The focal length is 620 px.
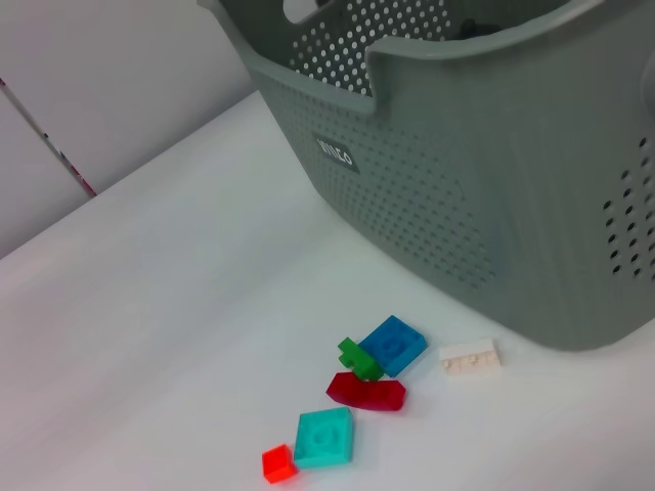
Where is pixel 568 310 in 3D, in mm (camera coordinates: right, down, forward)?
(116, 30, 308)

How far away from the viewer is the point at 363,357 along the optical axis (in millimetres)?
379

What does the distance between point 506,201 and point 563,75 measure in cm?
6.2

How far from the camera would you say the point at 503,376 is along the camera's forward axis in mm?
344

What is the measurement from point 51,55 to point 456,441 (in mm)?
623

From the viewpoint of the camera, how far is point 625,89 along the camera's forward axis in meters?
0.23

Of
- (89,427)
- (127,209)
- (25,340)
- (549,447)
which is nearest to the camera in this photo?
(549,447)

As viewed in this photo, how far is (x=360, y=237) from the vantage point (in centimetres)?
49.0

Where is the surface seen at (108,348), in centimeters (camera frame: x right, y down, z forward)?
(-18.9, 8.3, 52.5)

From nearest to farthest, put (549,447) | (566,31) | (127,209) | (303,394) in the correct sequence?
1. (566,31)
2. (549,447)
3. (303,394)
4. (127,209)

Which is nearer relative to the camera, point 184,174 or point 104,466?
point 104,466

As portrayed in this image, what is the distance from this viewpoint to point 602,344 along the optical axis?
1.083 feet

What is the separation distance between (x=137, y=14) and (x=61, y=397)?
0.45 m

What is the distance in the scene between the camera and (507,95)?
226 millimetres

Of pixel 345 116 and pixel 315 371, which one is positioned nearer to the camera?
pixel 345 116

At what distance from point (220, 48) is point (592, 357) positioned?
61.7 centimetres

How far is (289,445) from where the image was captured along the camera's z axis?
0.37m

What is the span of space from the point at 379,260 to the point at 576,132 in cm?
23.5

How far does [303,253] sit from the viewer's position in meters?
0.51

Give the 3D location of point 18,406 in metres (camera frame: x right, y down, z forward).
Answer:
(-0.261, 0.131, 0.520)

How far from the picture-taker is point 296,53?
0.53 metres

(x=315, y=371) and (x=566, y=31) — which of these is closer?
(x=566, y=31)

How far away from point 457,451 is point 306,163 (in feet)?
0.85
